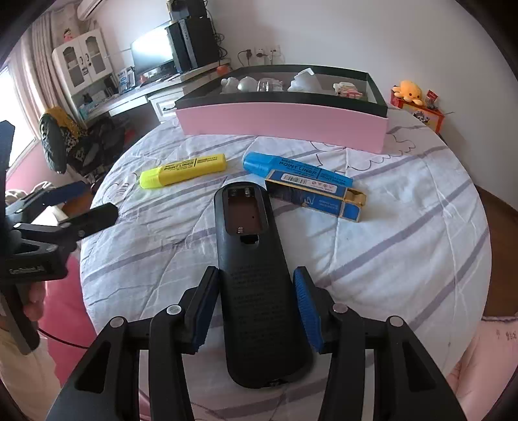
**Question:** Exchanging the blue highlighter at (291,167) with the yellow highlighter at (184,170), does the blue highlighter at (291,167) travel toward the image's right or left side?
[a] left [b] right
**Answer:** a

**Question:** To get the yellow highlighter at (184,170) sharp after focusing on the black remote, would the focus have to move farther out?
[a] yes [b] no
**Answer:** a

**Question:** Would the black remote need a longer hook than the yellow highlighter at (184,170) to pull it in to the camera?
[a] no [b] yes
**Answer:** a

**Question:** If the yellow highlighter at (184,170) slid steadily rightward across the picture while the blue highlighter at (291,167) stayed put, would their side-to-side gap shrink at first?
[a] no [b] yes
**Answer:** b

